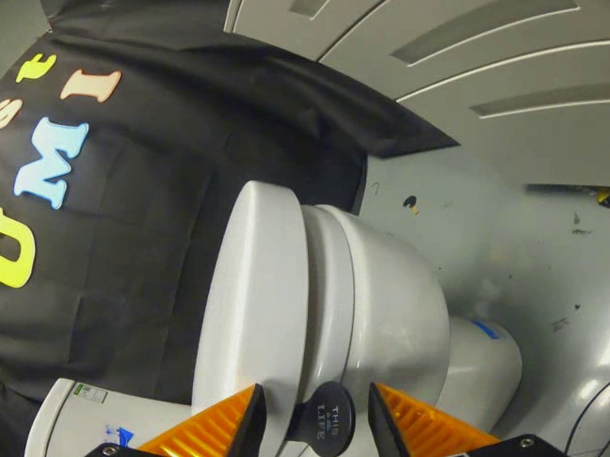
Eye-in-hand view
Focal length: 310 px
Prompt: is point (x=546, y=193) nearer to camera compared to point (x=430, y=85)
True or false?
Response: False

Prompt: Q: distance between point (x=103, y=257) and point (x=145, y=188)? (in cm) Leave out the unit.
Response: 31.9

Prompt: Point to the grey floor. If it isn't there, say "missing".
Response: (x=554, y=266)

